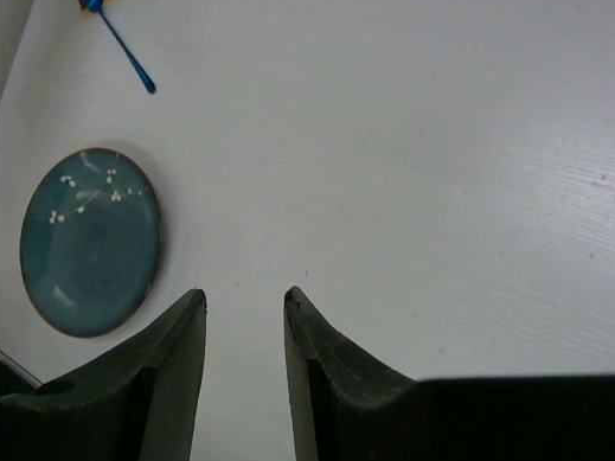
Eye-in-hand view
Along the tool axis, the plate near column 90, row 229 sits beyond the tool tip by 27.9 centimetres.
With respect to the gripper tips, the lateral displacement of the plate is 19.3 centimetres to the left.
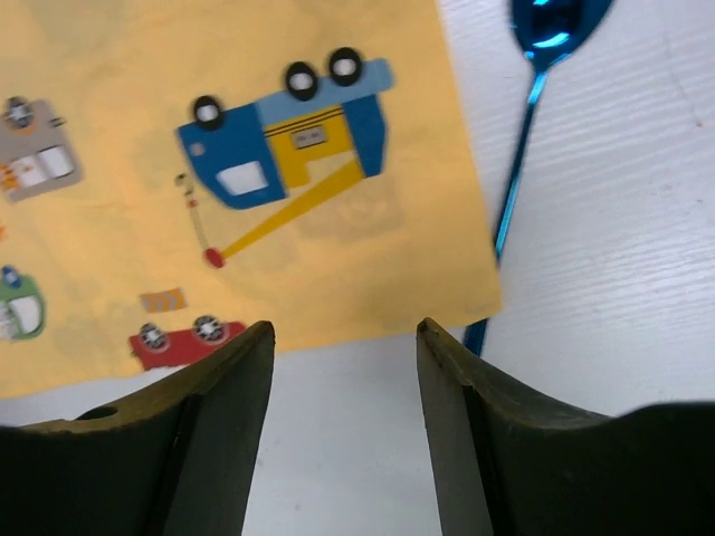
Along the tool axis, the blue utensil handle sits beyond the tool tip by 4.7 centimetres.
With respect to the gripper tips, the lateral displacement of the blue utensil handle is 6.8 centimetres to the right.
